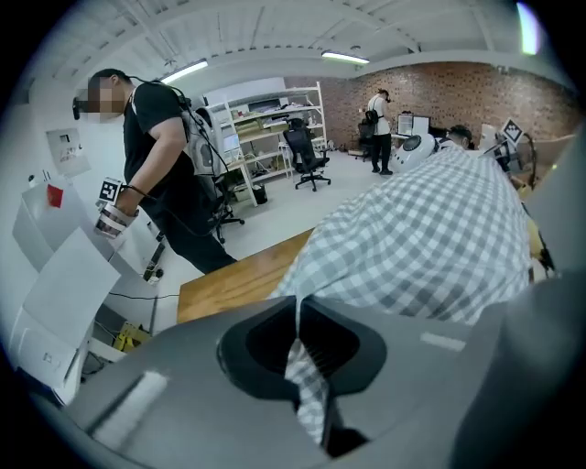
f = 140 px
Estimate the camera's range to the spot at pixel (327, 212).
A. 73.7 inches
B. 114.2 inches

A

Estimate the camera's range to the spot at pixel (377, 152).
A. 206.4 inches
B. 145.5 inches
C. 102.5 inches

C

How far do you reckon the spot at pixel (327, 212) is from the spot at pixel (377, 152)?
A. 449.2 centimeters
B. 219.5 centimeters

B

